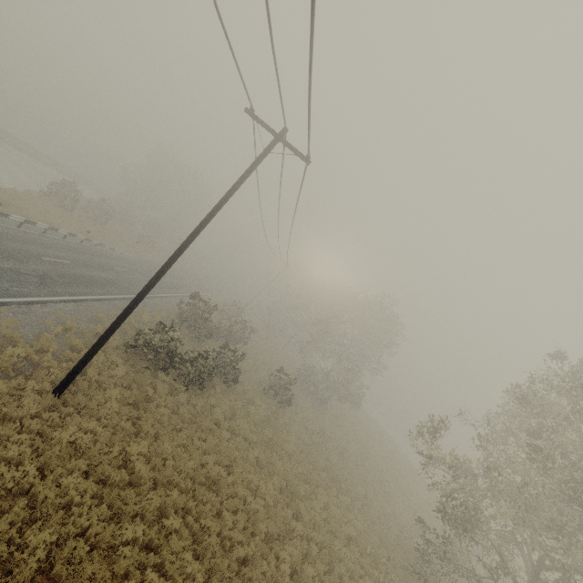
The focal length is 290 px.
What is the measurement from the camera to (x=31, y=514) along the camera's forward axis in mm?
6980

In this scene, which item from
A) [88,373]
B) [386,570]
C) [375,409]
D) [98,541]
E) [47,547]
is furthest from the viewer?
[375,409]

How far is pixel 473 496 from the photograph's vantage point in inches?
569

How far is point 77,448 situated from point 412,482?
34.9 metres

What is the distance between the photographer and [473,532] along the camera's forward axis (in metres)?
11.8

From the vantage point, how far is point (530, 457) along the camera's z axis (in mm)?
10953

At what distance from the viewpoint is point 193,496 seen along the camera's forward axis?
10672mm

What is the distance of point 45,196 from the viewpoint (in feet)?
97.3

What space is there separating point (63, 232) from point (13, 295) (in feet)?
39.5

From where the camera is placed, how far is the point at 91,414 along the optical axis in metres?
10.2

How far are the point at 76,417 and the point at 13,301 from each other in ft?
22.2

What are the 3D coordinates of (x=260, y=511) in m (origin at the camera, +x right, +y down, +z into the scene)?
(-1.22, 8.54, 11.31)

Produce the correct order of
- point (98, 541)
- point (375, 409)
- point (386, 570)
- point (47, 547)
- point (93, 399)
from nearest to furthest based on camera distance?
point (47, 547) → point (98, 541) → point (93, 399) → point (386, 570) → point (375, 409)

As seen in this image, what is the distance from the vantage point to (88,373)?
11852mm

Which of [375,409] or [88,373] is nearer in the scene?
[88,373]

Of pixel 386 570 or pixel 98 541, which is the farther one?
pixel 386 570

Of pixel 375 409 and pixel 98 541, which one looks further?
pixel 375 409

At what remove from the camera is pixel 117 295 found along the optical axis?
20.9 metres

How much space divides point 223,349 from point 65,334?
8.99 m
